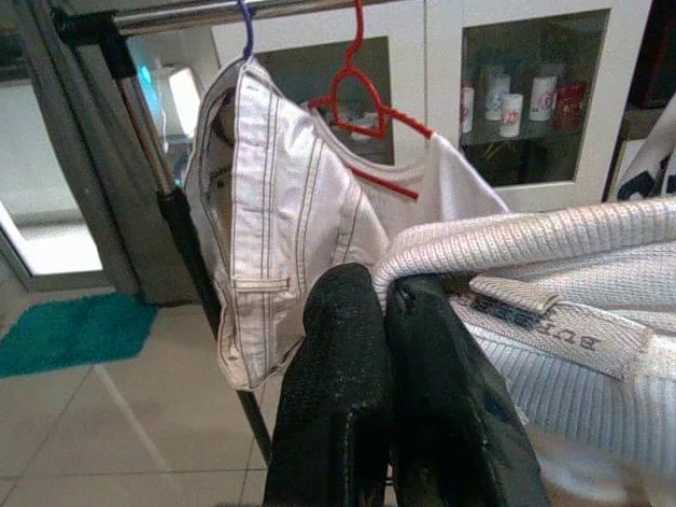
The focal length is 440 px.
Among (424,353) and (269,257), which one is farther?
(269,257)

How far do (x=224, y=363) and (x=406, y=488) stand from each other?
0.450m

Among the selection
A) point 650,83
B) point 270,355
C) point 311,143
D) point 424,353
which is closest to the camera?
point 424,353

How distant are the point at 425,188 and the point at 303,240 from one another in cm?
10.9

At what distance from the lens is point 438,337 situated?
6.6 centimetres

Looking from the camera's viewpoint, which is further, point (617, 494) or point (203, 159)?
point (203, 159)

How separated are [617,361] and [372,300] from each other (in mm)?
44

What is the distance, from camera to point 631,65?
0.759 meters

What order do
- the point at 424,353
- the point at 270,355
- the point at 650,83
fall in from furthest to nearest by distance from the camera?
the point at 650,83, the point at 270,355, the point at 424,353

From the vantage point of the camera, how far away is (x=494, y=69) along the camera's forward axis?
81.6 centimetres

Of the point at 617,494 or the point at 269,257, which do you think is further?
the point at 269,257

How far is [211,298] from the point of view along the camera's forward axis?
521 mm

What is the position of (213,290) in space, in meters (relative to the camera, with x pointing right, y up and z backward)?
(-0.146, -0.043, -0.515)

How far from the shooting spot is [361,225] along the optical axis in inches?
13.17

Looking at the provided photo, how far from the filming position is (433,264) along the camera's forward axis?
0.265 ft

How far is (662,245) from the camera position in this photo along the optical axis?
0.076 meters

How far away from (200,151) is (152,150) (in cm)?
4.5

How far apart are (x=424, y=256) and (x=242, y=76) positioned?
290 millimetres

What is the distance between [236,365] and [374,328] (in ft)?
1.416

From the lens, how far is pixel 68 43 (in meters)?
0.371

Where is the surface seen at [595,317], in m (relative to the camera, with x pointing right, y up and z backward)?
(0.048, -0.012, -0.080)

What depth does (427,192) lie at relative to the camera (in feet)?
1.170

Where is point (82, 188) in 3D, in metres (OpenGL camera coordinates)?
(-0.669, 0.169, -1.138)
